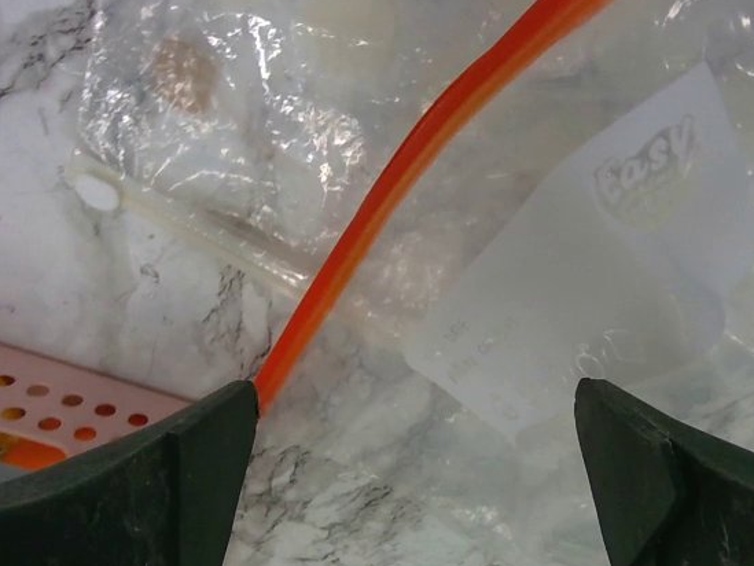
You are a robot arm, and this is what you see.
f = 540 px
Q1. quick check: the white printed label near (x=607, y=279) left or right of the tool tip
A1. right

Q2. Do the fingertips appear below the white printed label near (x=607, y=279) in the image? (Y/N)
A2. Y

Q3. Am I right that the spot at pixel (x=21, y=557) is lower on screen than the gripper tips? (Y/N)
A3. Y

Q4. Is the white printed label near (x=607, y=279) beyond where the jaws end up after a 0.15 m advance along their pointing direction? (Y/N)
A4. N

